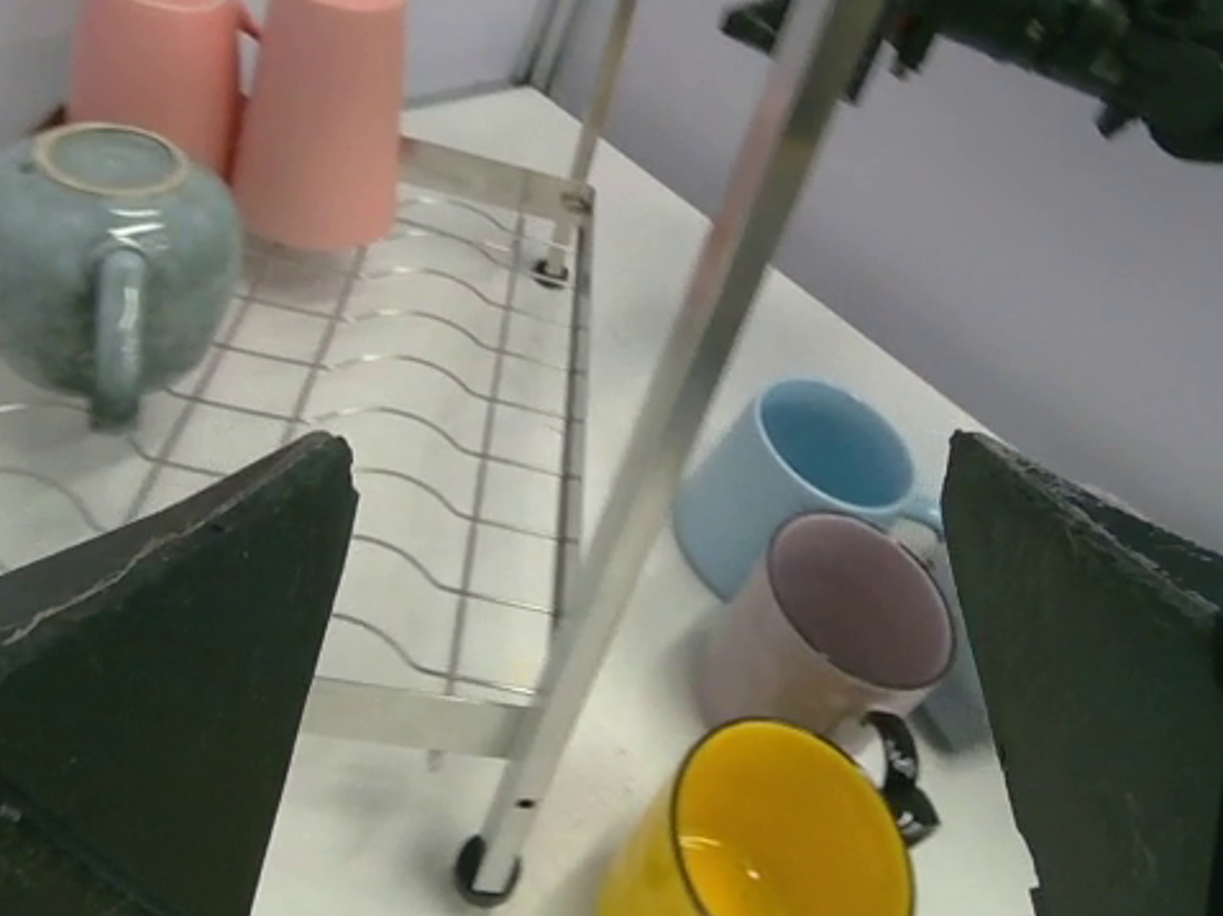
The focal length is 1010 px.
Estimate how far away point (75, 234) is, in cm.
34.4
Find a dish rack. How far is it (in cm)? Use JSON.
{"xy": [431, 344], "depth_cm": 56.8}
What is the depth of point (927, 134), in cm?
72.6
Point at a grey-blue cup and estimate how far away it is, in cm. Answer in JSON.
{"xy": [101, 241], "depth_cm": 34.5}
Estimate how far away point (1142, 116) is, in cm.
46.5
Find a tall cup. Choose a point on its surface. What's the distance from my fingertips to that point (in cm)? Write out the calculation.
Where the fingertips would meet: pixel (651, 452), depth ~ 14.9 cm
Tall cup: pixel (318, 159), depth ~ 49.5 cm
Forward = object depth - fingertip depth = 49.5 - 14.9 = 34.6 cm
Right of the fingertips ~ -16.4 cm
Down from the fingertips ~ -10.2 cm
Distance = sqrt(forward**2 + right**2 + down**2) = sqrt(34.6**2 + (-16.4)**2 + (-10.2)**2) = 39.6 cm
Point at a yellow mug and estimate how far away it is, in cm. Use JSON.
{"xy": [771, 837], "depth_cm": 37.5}
